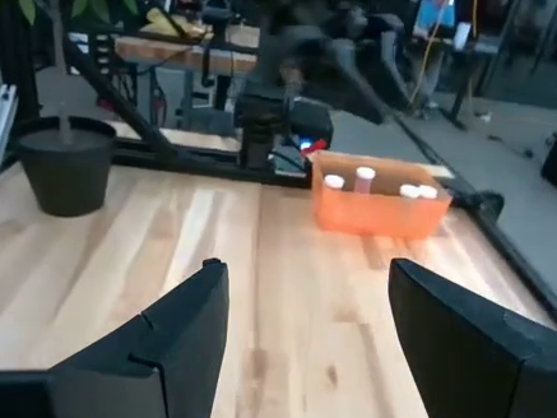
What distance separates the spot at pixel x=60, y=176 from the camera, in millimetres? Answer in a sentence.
The spot at pixel x=60, y=176 has a depth from the camera of 480 millimetres.

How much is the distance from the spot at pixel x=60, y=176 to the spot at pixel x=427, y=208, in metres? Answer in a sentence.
As the crow flies, the spot at pixel x=60, y=176 to the spot at pixel x=427, y=208 is 0.463 metres.

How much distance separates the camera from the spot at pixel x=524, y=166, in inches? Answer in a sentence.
The range from the camera to the spot at pixel x=524, y=166 is 135.8 inches.

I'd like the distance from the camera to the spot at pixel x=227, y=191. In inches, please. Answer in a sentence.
The camera is separated from the spot at pixel x=227, y=191 by 25.1 inches.

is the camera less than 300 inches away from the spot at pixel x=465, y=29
yes

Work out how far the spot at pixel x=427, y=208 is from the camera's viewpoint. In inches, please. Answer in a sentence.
The distance from the camera to the spot at pixel x=427, y=208 is 22.2 inches.

